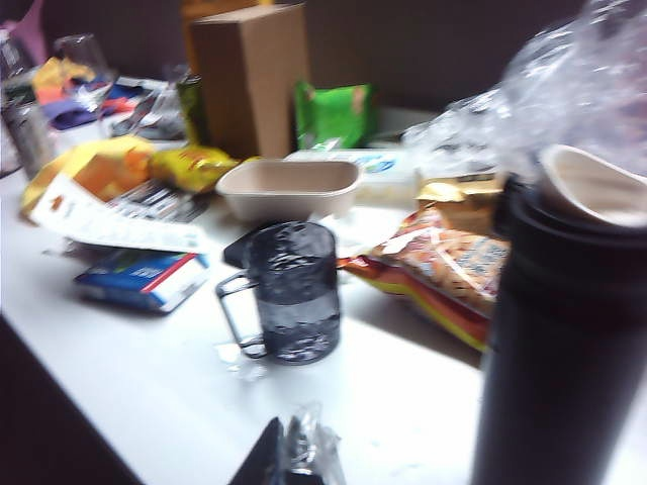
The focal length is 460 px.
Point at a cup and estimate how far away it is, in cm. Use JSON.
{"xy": [290, 247], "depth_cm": 40.0}
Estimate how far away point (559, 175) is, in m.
0.17
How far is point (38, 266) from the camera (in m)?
0.56
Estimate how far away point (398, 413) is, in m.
0.33
